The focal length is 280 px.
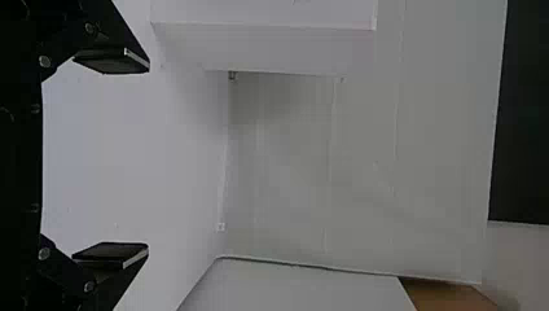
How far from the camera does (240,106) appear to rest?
41.23 inches

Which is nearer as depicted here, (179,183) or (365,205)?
(179,183)

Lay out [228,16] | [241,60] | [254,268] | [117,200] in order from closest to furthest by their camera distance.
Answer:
[117,200] < [228,16] < [241,60] < [254,268]

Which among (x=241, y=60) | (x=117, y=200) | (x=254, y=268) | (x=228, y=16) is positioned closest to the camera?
(x=117, y=200)

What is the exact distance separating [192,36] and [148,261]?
1.505ft

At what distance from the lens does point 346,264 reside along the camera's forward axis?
1.023 m

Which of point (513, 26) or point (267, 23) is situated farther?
point (513, 26)

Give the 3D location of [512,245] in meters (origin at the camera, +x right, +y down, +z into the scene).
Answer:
(0.910, 0.337, 1.064)

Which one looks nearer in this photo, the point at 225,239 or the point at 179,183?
the point at 179,183

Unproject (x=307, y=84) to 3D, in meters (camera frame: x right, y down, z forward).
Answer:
(0.116, -0.269, 1.029)

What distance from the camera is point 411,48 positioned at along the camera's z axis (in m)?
1.004

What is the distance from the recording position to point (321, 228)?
3.373 feet

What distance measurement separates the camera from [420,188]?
1003 mm

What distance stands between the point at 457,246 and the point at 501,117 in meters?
0.509

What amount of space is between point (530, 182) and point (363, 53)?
3.130 ft

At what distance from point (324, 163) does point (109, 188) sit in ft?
2.416

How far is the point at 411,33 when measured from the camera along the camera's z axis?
100.4 centimetres

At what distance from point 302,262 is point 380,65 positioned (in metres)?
0.776

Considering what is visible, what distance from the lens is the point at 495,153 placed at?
3.394 ft

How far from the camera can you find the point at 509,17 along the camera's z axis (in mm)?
1024

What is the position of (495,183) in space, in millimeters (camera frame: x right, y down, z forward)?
(824, 95, 1038)

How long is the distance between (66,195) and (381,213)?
3.075 ft

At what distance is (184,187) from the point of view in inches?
27.96
